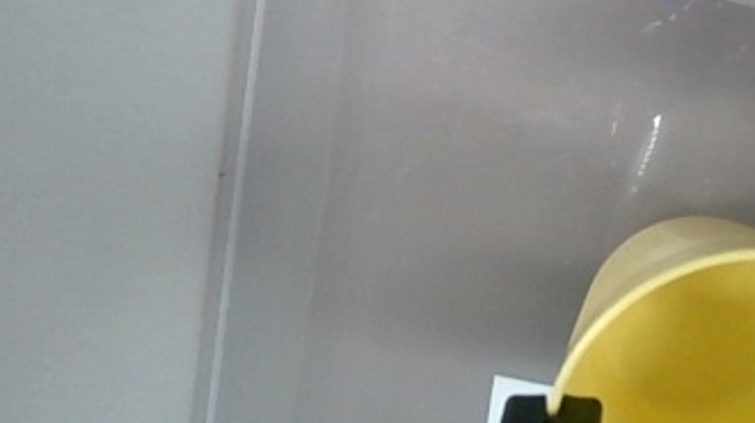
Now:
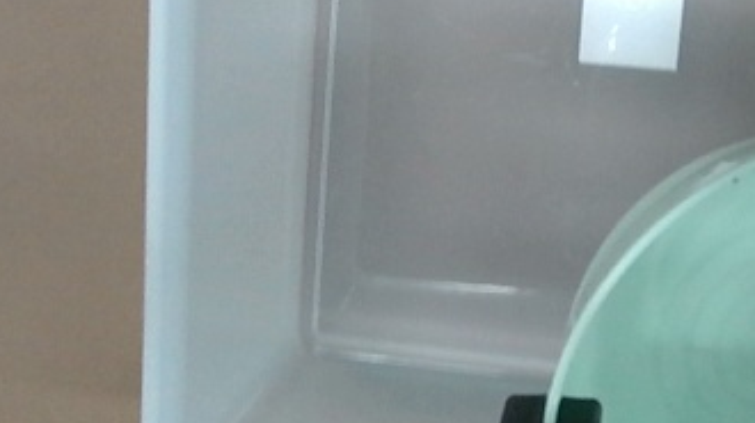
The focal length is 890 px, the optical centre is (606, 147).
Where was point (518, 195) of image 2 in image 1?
out of view
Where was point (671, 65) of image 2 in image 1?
out of view
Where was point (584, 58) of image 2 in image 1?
out of view
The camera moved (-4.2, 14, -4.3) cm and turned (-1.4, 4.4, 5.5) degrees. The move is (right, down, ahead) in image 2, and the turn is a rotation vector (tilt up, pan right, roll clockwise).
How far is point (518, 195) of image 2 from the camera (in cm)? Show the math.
Match in image 1: out of view, so can't triangulate
Depth ≈ 32.9 cm
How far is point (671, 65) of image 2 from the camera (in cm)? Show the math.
Match in image 1: out of view, so can't triangulate
Depth ≈ 31.8 cm
